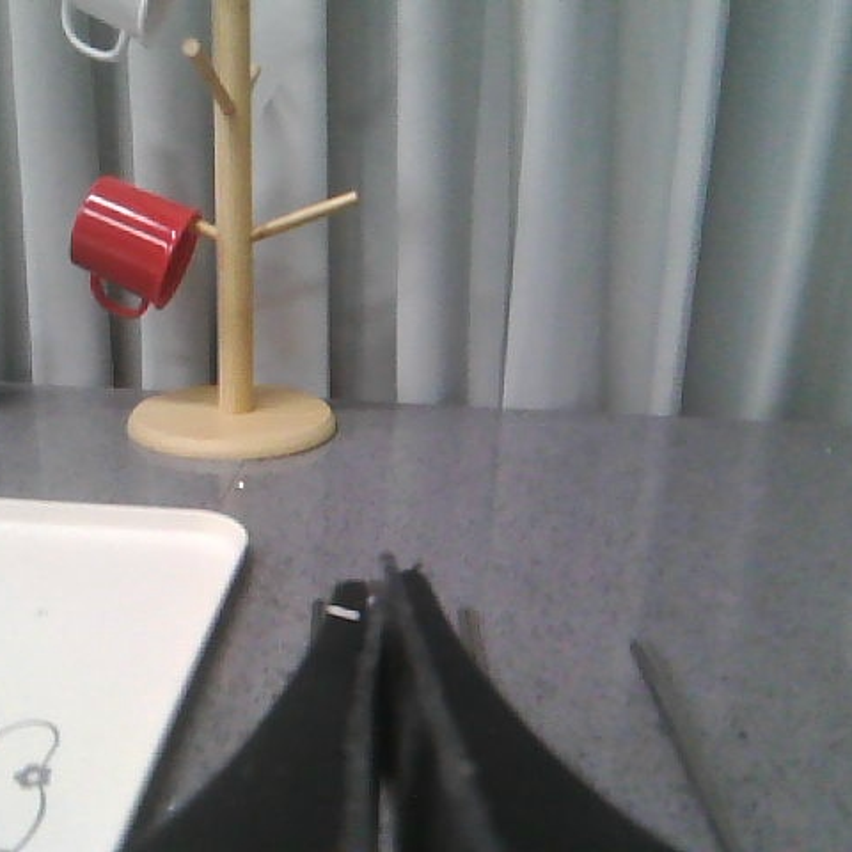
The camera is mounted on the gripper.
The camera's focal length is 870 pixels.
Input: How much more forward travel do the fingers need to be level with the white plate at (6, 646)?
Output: Approximately 199 millimetres
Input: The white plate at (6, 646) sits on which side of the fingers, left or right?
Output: Left
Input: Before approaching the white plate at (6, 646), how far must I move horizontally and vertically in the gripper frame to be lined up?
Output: 151 millimetres to the left; 145 millimetres down
